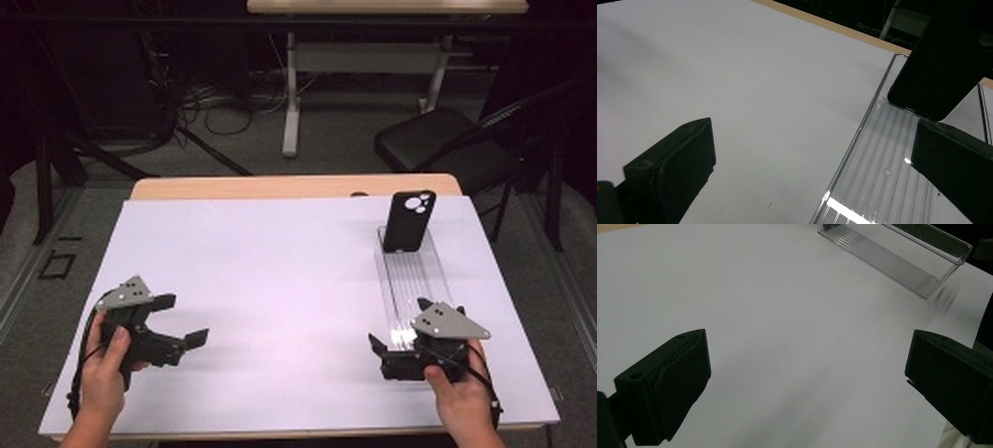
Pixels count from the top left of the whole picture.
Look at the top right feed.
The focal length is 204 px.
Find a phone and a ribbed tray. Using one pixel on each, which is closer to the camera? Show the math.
Phone: pixel (942, 70), depth: about 23.7 cm
Ribbed tray: pixel (877, 177), depth: about 21.5 cm
Depths: 21.5 < 23.7
Closer: ribbed tray
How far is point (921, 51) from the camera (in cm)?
23.6
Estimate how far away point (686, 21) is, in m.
0.408
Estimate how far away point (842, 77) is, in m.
0.334
